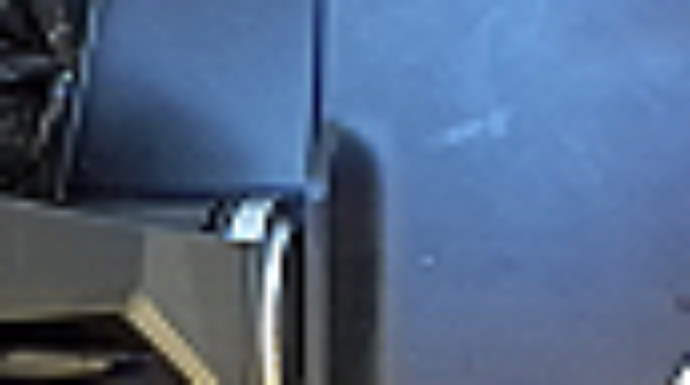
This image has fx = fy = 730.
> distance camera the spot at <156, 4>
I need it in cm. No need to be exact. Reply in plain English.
Measured from the camera, the spot at <156, 4> is 56 centimeters away.
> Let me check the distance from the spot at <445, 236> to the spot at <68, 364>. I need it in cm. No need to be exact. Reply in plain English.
Measured in 3D, the distance from the spot at <445, 236> to the spot at <68, 364> is 22 centimeters.
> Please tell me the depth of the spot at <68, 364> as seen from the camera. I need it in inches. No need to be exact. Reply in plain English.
The spot at <68, 364> has a depth from the camera of 11 inches.
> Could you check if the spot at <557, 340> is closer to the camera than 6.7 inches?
No.
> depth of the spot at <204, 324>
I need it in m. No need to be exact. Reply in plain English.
From the lens, the spot at <204, 324> is about 0.30 meters away.
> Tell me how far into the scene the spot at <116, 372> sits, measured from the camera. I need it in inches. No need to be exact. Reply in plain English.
The camera sees the spot at <116, 372> at a depth of 10 inches.
